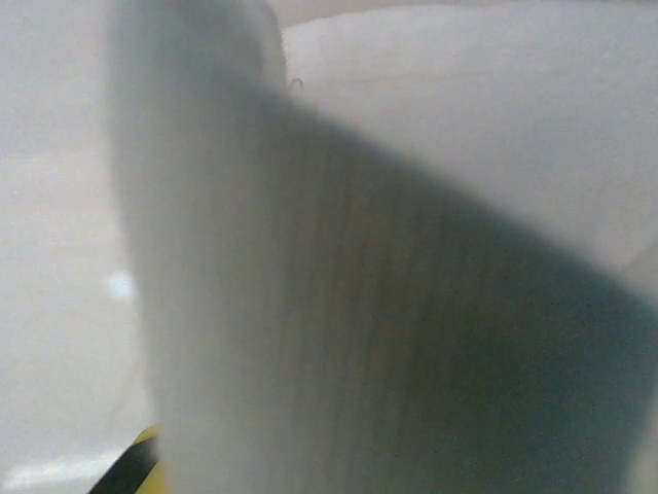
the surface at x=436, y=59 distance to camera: 287 mm
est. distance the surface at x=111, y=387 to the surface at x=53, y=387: 39 mm
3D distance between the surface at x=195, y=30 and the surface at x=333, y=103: 106 mm
